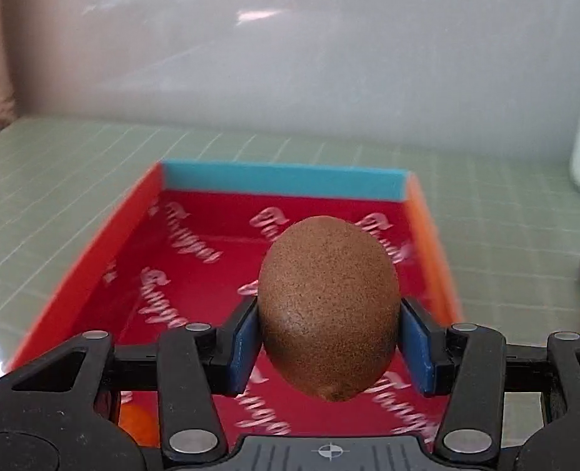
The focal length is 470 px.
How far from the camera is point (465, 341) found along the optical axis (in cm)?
9.6

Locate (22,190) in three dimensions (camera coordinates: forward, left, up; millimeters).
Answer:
(377, 246, 35)

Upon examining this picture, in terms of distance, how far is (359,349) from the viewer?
0.117 m

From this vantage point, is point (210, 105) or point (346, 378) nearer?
point (346, 378)

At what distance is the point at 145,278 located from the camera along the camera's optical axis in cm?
27.3

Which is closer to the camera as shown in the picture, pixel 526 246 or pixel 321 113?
pixel 526 246

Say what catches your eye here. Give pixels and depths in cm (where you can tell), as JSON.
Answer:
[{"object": "brown fuzzy oval kiwi", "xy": [329, 307], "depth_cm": 11.8}, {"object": "shallow red cardboard tray", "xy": [82, 288], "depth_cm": 20.7}, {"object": "small orange round fruit", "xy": [139, 423]}]

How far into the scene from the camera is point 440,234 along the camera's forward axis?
325 mm

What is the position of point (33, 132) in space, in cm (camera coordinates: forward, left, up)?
(50.7, 32.0, 11.9)

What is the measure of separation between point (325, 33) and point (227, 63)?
0.118 metres

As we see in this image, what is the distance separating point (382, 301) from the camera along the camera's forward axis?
122 mm

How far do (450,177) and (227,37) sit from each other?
0.941 feet

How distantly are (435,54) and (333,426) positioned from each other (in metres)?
0.385

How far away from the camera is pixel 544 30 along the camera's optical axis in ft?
1.277

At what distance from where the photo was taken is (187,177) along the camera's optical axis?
299mm

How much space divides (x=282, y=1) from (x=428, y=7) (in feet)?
0.503

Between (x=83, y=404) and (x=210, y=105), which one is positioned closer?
(x=83, y=404)

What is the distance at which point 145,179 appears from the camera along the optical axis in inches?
10.81
